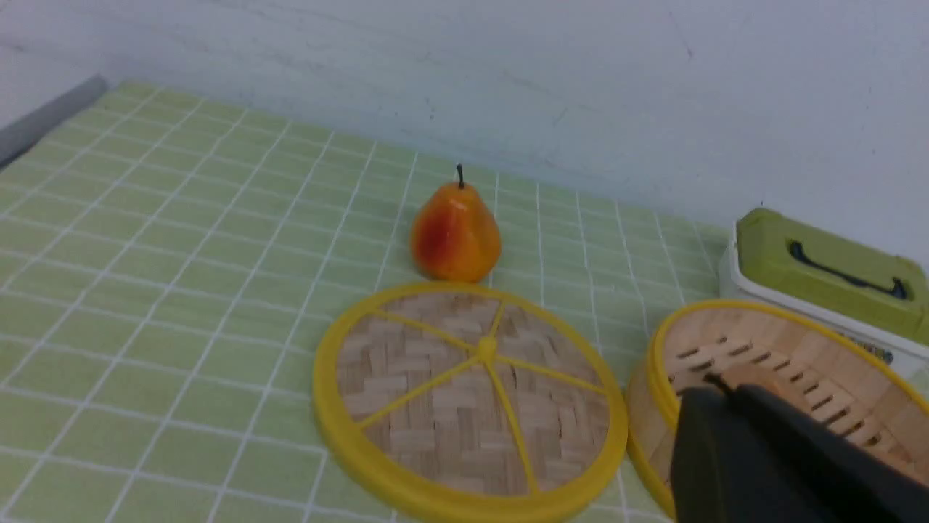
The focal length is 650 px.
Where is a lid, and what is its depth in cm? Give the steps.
Location: (464, 393)
Edge pixels: (313, 402), (623, 402)
Apparent size = 623 - 313 = 310 px
Actual size: about 22.3 cm
Distance = focal length * actual size / apparent size = 650 * 22.3 / 310 = 46.8 cm
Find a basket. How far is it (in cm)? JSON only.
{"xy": [747, 338], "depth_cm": 52.5}
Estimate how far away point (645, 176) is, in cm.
78.0
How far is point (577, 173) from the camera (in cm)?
78.4
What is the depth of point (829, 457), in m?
0.092
